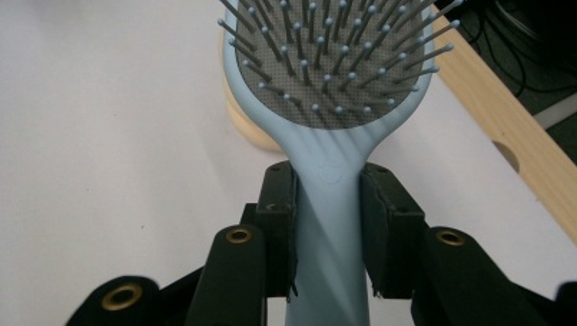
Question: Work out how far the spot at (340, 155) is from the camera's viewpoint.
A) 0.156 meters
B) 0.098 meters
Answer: B) 0.098 meters

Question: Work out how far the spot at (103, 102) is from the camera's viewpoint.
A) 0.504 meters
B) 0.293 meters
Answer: B) 0.293 meters

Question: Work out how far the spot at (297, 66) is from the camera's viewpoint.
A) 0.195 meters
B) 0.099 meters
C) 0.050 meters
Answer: B) 0.099 meters

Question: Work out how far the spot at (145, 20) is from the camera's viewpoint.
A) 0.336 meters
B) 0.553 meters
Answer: A) 0.336 meters

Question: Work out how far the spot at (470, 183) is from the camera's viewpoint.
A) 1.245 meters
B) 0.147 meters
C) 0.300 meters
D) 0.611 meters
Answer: C) 0.300 meters

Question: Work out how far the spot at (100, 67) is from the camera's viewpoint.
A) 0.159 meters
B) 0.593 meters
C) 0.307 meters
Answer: C) 0.307 meters

